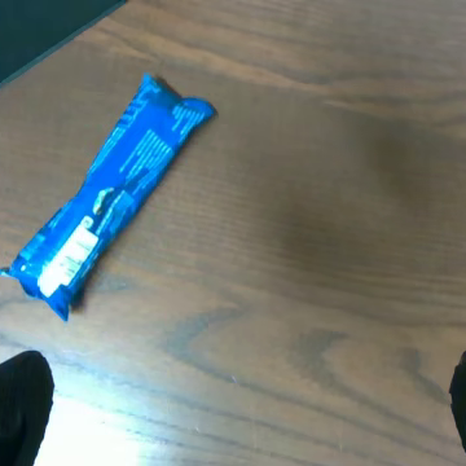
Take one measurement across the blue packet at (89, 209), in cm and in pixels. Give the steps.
Real span ~ 16.7 cm
Edge pixels: (29, 294), (174, 92)
Apparent span = sqrt((174 - 29)**2 + (294 - 92)**2) = 249 px
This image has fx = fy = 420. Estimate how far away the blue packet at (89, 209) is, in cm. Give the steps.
Depth = focal length * real span / apparent span = 420 * 16.7 / 249 = 28.2 cm
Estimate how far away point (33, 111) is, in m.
0.322
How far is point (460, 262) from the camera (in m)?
0.329
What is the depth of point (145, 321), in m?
0.296
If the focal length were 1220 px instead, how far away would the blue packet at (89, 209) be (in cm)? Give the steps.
Depth = focal length * real span / apparent span = 1220 * 16.7 / 249 = 81.8 cm
